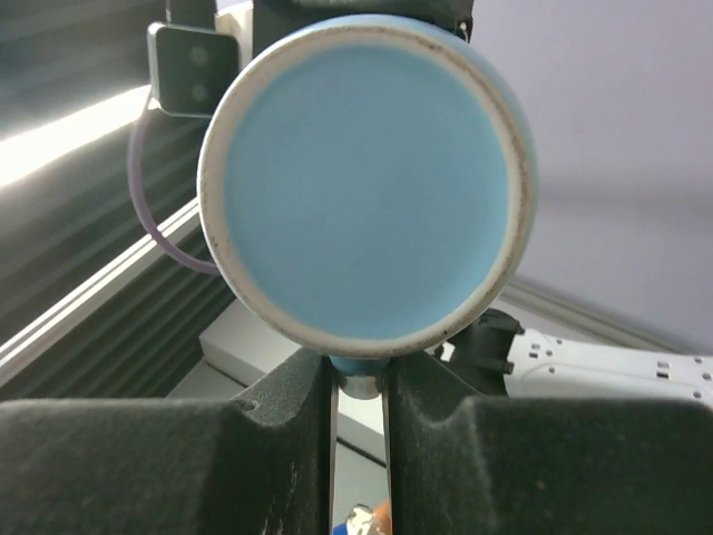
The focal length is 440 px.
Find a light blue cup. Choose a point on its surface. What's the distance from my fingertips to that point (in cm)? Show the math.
Where the fingertips would meet: pixel (360, 320), depth ≈ 15.0 cm
Light blue cup: pixel (368, 172), depth ≈ 7.7 cm
Ahead = object depth − fingertip depth = 7.7 − 15.0 = -7.3 cm
Right of the fingertips ≈ 0.2 cm
Down from the fingertips ≈ -3.4 cm
Total distance = √(ahead² + right² + down²) = √((-7.3)² + 0.2² + (-3.4)²) = 8.1 cm
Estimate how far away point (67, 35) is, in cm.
164.9
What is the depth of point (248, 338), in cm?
317.4
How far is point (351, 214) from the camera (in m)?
0.079
